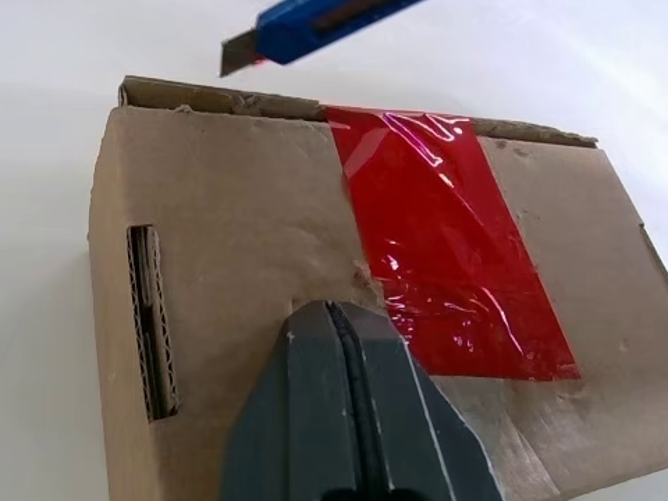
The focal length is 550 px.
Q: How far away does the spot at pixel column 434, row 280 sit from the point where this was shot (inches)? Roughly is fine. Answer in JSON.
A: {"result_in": 5}
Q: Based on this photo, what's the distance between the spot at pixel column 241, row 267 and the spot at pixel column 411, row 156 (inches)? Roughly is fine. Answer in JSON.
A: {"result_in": 2}
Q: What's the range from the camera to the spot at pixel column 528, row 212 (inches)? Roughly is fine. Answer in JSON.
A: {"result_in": 6}
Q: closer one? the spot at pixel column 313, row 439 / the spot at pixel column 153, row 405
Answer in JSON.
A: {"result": "spot at pixel column 313, row 439"}
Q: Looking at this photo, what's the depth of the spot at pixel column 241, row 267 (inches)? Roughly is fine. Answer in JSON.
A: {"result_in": 4}
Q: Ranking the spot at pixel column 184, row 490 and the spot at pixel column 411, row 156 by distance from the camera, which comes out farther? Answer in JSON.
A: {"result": "spot at pixel column 411, row 156"}
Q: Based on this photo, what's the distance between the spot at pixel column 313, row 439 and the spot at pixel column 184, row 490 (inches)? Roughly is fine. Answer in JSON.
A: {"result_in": 1}
